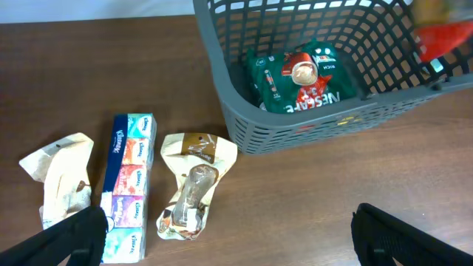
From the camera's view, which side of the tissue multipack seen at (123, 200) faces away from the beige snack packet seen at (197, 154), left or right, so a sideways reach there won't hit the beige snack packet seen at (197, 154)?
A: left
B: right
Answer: A: left
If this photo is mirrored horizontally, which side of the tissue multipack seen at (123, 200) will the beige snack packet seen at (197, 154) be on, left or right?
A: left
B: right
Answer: A: left
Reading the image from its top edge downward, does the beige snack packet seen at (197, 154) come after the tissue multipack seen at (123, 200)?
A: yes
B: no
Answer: B: no
